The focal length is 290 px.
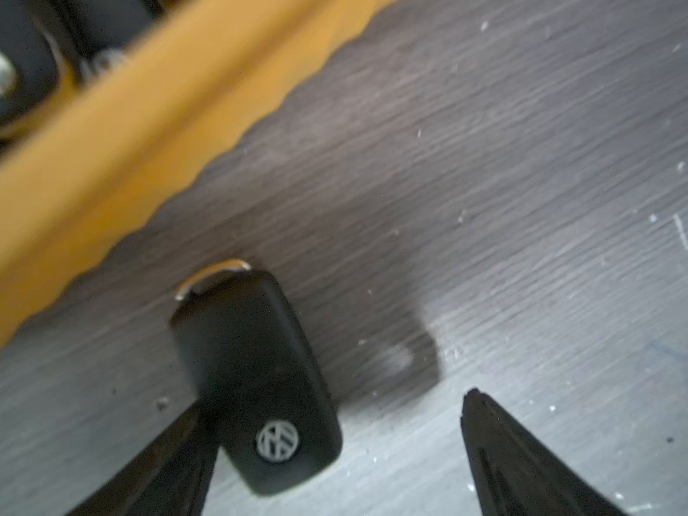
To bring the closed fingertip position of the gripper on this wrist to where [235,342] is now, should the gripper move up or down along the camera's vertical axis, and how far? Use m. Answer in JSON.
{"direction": "up", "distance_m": 0.026}

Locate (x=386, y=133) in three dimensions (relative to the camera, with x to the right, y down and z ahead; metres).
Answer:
(0.014, -0.038, 0.094)

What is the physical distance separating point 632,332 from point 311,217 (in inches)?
5.49

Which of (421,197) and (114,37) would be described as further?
(421,197)

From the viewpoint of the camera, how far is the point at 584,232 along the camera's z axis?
0.369ft

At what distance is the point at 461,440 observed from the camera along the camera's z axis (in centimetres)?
11.5

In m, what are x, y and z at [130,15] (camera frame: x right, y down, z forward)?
(-0.050, -0.053, 0.064)

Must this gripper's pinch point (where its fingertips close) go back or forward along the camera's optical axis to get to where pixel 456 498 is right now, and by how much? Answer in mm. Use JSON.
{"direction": "forward", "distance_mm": 22}

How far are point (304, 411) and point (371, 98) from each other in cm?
9.2

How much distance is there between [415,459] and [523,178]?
106mm

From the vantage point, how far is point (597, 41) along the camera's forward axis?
0.103 meters

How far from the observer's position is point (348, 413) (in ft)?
0.344

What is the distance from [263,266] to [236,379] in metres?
0.032

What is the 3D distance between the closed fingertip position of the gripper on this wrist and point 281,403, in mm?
23

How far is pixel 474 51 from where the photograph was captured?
95 mm

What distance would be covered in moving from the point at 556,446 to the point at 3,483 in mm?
195

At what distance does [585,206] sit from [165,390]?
160mm

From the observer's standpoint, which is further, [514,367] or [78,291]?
[514,367]

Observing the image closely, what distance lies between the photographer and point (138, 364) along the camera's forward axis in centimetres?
8.9

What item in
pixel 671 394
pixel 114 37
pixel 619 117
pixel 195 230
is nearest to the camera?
pixel 114 37

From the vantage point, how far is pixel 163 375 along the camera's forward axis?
90 millimetres

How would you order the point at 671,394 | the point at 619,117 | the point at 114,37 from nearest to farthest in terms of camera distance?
the point at 114,37, the point at 619,117, the point at 671,394

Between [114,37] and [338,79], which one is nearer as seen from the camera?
[114,37]

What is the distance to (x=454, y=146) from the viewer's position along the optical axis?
0.099 meters

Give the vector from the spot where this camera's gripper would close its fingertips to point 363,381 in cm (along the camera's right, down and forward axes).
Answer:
(0.9, -0.7, 0.7)

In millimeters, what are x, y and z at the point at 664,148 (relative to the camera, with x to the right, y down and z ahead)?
(125, -40, 114)

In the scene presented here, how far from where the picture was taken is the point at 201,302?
0.078 meters
